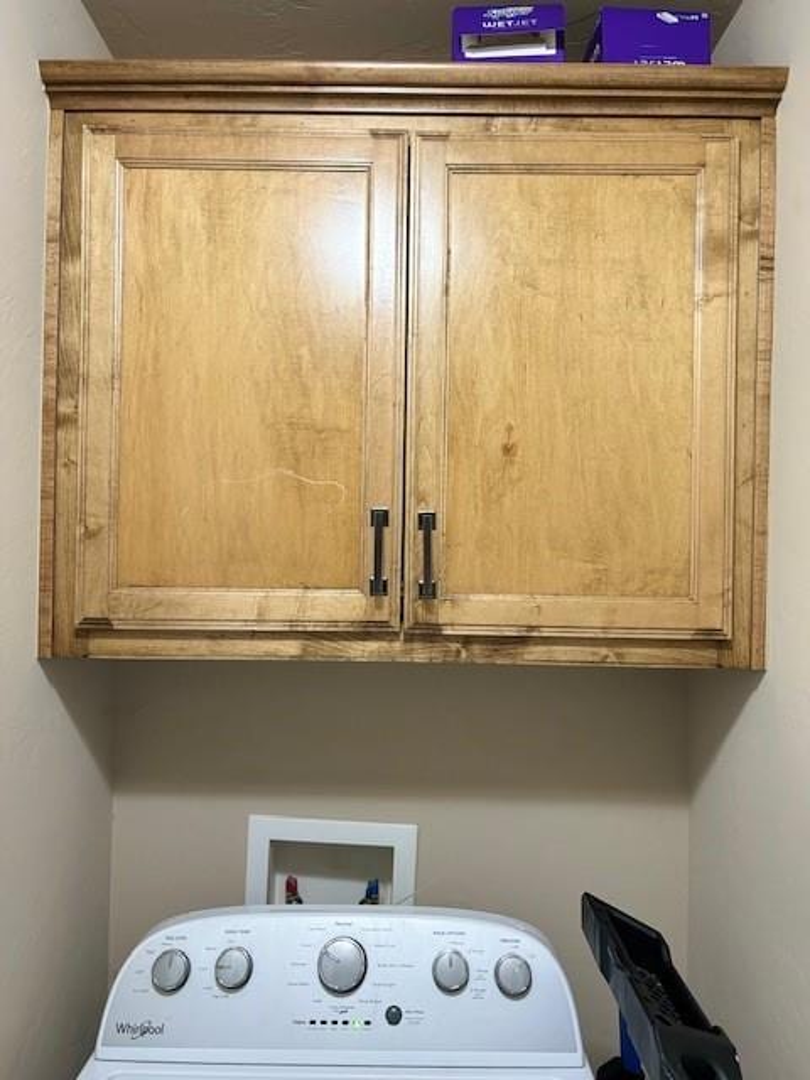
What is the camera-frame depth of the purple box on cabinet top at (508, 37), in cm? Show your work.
Opposite edges: (450, 34), (565, 32)
Real size across the line of sight ≈ 16.7 cm
Apparent size = √((565 - 450)² + (34 - 32)²) = 115 px
Focal length ≈ 910 px
Depth = focal length · real size / apparent size = 910 · 16.7 / 115 = 132.1 cm
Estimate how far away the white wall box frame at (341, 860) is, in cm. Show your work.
Opposite edges: (246, 859), (417, 865)
Real size across the line of sight ≈ 28.0 cm
Apparent size = √((417 - 246)² + (865 - 859)²) = 171 px
Depth = focal length · real size / apparent size = 910 · 28.0 / 171 = 149.0 cm
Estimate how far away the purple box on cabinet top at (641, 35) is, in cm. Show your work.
Opposite edges: (592, 34), (712, 40)
Real size across the line of sight ≈ 17.4 cm
Apparent size = √((712 - 592)² + (40 - 34)²) = 120 px
Depth = focal length · real size / apparent size = 910 · 17.4 / 120 = 131.9 cm
